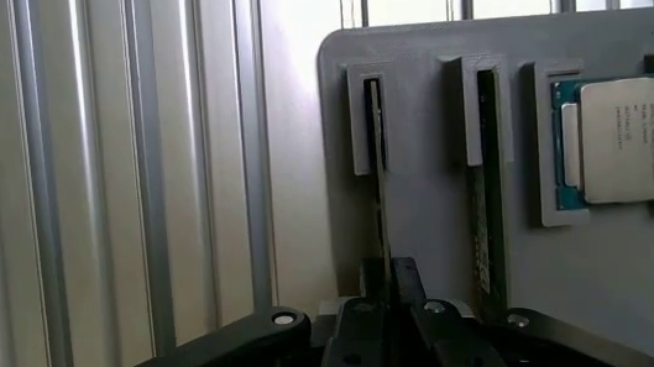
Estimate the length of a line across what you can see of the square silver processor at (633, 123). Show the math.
Actual span: about 4.2 cm
Edges: (632, 79), (637, 200)
Apparent span = sqrt((637 - 632)^2 + (200 - 79)^2) = 121 px
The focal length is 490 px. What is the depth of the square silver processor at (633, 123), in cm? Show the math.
Depth = focal length * actual span / apparent span = 490 * 4.2 / 121 = 17.0 cm
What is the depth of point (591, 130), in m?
0.163
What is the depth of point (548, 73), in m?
0.165
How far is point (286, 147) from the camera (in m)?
0.181
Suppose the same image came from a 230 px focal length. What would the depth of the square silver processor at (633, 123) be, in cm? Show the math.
Depth = focal length * actual span / apparent span = 230 * 4.2 / 121 = 8.0 cm
